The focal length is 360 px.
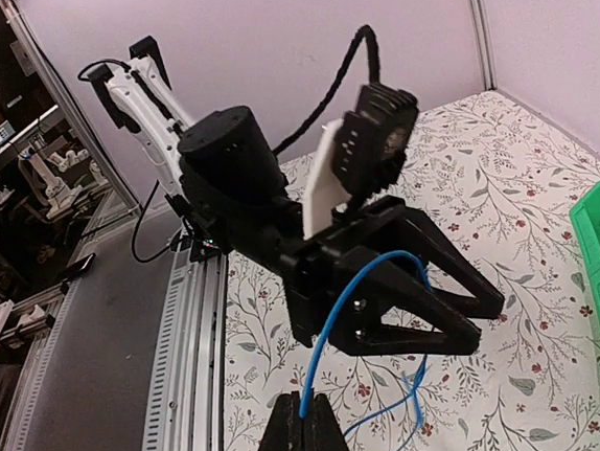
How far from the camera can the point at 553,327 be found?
1.090 ft

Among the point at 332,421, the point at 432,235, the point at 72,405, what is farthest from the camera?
the point at 72,405

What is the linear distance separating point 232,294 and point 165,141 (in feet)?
1.046

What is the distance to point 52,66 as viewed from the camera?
67.3 centimetres

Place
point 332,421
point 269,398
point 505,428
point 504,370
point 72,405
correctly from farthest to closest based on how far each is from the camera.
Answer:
point 72,405, point 269,398, point 504,370, point 505,428, point 332,421

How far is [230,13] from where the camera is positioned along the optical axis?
680mm

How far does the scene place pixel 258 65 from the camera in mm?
765

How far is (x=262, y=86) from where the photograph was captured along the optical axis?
2.611ft

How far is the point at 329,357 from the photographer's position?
0.428 meters

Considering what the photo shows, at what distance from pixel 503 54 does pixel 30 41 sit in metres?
1.145

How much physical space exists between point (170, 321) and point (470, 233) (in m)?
0.508

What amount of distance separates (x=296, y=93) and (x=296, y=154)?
0.532 feet

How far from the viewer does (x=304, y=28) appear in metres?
0.721

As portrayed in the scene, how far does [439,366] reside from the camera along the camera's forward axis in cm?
36.3

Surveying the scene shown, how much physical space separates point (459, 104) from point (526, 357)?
644 mm

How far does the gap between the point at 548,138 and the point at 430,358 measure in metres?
0.500

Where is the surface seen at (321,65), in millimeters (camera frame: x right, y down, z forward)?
(51, -375, 779)

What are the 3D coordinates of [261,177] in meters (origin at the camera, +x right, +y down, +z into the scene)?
(-0.025, -0.032, 0.232)

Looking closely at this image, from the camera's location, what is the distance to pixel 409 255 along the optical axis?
185 millimetres

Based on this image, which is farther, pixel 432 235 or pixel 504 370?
pixel 504 370

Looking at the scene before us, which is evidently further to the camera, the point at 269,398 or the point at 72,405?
the point at 72,405

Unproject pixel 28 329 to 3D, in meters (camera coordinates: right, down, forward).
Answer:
(-0.701, 0.268, 0.710)

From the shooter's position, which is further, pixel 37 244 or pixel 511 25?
pixel 37 244
